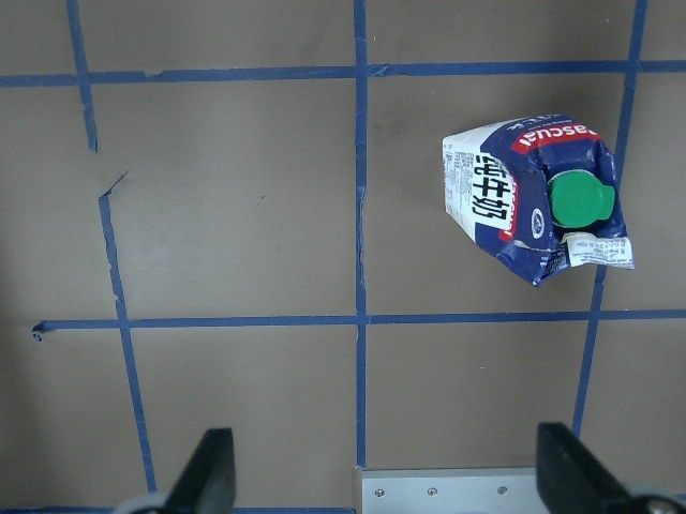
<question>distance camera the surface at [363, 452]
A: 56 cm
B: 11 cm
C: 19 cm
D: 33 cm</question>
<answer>A</answer>
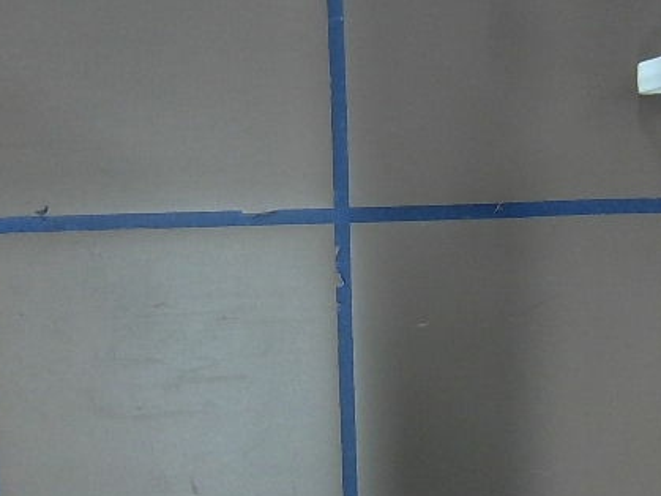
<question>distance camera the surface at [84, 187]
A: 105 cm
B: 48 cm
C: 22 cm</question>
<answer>B</answer>
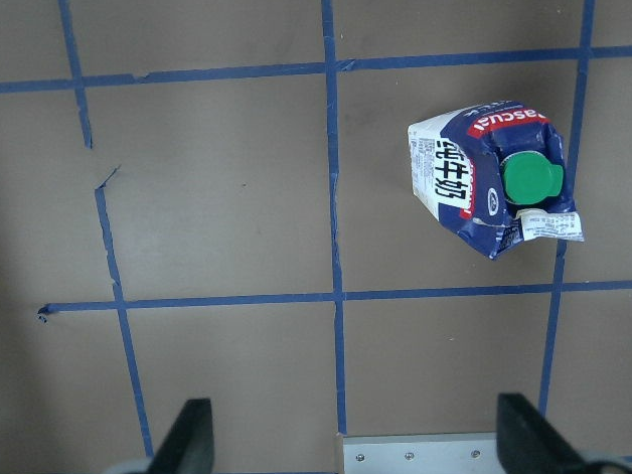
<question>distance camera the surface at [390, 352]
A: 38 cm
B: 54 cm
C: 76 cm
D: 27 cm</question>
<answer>B</answer>
